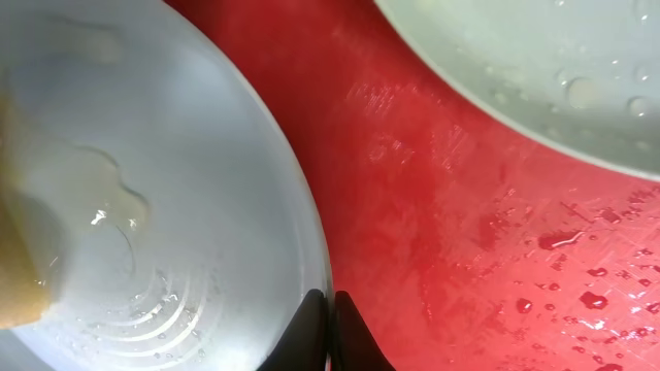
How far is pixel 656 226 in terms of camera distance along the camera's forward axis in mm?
89

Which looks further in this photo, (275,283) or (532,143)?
(275,283)

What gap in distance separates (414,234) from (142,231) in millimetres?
93

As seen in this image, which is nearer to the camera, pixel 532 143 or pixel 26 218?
pixel 532 143

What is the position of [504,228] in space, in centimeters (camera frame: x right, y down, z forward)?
(5.2, 1.3, 9.7)

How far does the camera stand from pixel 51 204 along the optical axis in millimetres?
123

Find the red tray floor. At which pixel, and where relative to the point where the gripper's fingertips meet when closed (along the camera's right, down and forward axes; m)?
[578, 299], offset (0.074, -0.001, 0.003)

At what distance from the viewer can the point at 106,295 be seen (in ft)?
0.41

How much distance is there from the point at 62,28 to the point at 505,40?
0.433ft

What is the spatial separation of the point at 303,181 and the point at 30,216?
109mm

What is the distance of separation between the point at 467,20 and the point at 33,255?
172mm

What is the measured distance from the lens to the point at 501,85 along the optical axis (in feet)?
0.27

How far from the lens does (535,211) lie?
0.09 metres

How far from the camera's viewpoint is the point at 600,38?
0.08m

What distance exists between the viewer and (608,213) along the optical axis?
0.297ft

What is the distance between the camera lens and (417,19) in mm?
79

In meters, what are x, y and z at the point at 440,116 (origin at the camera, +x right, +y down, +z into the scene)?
(0.032, -0.019, 0.094)
